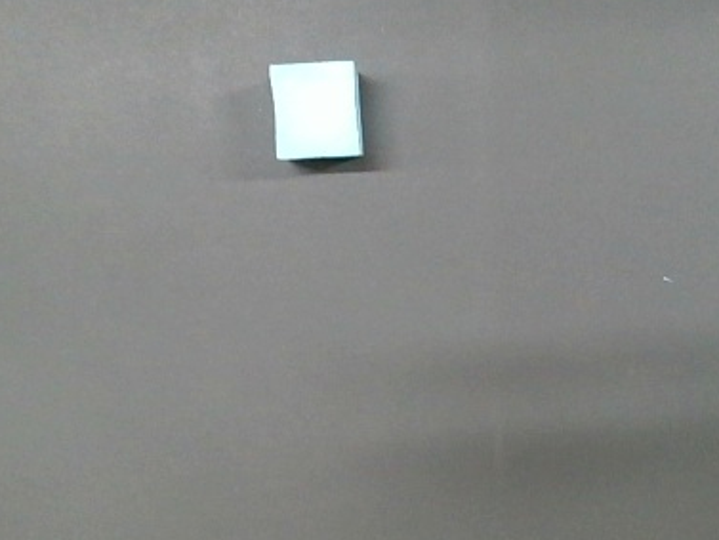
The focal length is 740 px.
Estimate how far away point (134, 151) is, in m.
0.557
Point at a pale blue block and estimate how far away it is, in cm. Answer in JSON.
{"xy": [315, 96], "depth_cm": 49.7}
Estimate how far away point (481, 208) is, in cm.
56.9
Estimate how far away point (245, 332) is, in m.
0.588
